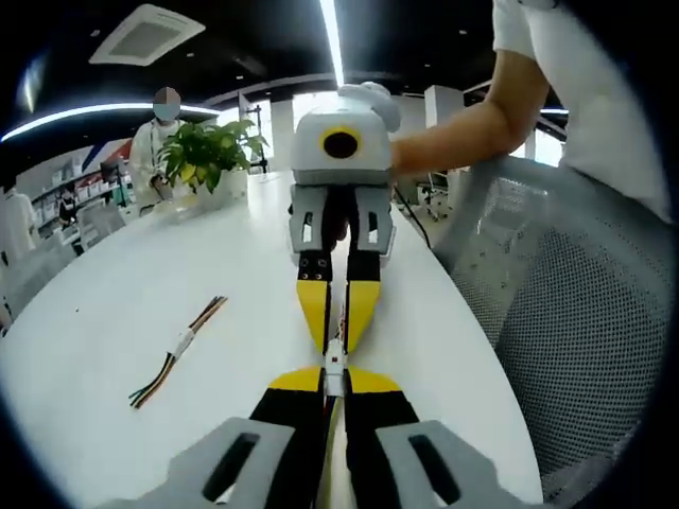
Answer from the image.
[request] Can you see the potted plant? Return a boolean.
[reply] True
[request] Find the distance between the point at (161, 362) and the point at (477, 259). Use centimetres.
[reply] Roughly 36.2 cm.
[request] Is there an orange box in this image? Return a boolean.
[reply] False
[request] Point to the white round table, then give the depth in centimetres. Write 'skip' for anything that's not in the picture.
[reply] (159, 287), 25.2 cm
